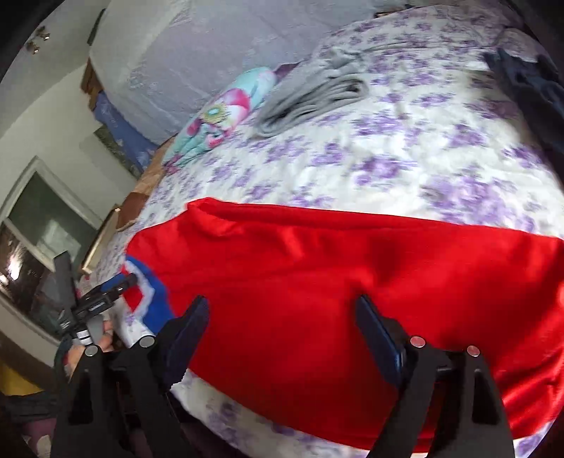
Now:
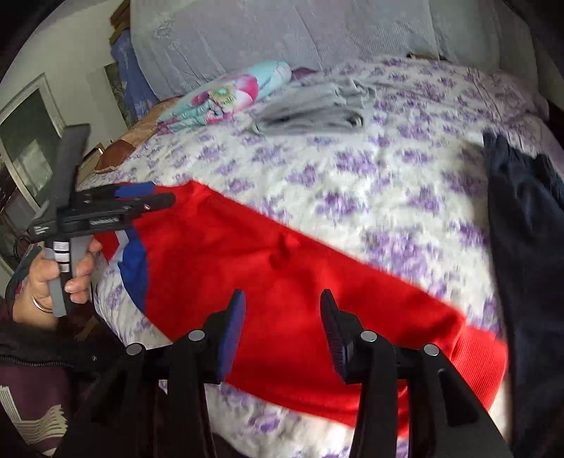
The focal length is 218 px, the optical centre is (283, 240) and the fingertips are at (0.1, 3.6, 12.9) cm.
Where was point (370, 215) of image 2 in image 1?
[419, 168]
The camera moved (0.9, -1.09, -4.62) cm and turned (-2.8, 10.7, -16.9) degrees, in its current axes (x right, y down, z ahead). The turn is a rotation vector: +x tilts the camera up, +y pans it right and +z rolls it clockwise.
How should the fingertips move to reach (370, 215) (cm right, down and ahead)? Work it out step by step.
In image 1: (419, 168)
Lens distortion: too large to triangulate
Estimated depth ≈ 21.6 cm
Right of the camera ≈ 9.1 cm
Down from the camera ≈ -2.6 cm
From the fingertips = (right, down, depth) - fingertips = (9.1, -2.6, 21.6) - (0.1, 3.6, 12.9) = (9.0, -6.2, 8.7) cm
Is that point where the fingertips would close? no
